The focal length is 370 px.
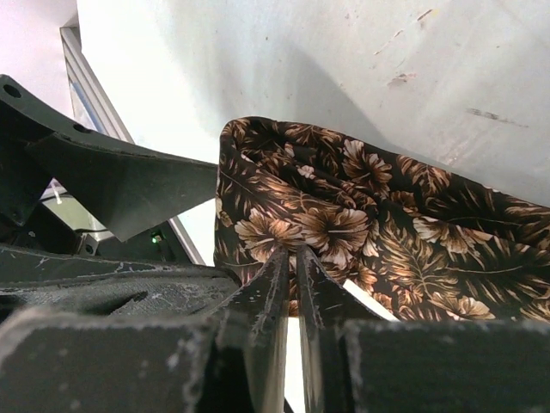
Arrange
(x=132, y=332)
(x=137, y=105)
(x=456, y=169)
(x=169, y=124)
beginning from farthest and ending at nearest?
(x=137, y=105)
(x=169, y=124)
(x=456, y=169)
(x=132, y=332)

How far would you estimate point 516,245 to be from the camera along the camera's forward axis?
0.099 m

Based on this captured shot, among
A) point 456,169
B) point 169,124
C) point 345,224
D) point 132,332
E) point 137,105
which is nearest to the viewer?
point 132,332

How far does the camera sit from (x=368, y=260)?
14.9 cm

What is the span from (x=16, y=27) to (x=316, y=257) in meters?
0.508

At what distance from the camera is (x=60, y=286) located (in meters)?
0.121

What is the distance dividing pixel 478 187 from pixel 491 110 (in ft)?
0.074

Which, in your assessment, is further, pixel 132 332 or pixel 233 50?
pixel 233 50

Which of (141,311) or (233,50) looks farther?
(233,50)

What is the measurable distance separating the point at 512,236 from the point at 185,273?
0.355 feet

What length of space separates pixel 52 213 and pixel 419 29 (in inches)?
7.42

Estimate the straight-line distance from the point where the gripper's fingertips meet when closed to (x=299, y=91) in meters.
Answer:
0.070

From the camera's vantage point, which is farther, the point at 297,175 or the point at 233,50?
the point at 233,50

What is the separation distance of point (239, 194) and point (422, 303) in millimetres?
81

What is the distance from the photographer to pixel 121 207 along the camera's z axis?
0.208m

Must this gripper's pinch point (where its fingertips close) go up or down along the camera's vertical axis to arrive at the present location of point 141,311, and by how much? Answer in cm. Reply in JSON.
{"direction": "down", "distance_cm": 2.0}

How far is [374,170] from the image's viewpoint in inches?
5.39

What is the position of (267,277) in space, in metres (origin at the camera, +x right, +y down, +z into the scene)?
(-0.002, 0.020, 0.105)

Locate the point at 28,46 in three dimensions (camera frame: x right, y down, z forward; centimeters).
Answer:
(-30.8, -20.0, 47.4)

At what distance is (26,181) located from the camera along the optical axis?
0.178m

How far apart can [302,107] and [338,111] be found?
0.071 feet

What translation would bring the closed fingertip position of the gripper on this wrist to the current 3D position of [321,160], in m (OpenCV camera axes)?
(0.013, -0.037, 0.003)

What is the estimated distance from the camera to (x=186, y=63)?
0.237 metres

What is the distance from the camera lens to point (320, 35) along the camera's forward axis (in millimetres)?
143

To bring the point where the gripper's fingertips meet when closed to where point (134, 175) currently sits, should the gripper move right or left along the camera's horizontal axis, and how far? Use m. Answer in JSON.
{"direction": "left", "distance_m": 0.080}

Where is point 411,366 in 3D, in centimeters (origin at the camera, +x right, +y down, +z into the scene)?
(1.3, 1.5, 3.3)

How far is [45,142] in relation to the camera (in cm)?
18.1
